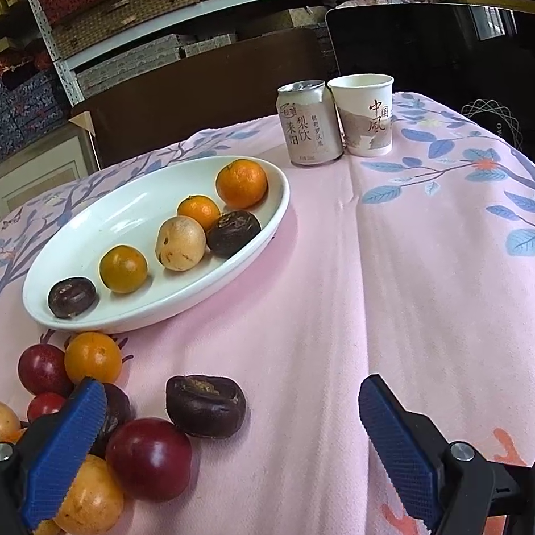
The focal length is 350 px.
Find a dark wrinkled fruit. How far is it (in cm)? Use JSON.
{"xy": [206, 405], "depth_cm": 15.4}
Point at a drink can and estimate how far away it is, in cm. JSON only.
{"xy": [309, 130], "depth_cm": 34.0}
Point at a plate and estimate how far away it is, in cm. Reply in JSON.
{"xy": [118, 215], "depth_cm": 38.6}
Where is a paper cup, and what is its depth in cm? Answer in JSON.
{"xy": [365, 121], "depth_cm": 31.7}
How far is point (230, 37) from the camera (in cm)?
96.5
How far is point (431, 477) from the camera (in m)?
0.06
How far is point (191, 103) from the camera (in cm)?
104.1
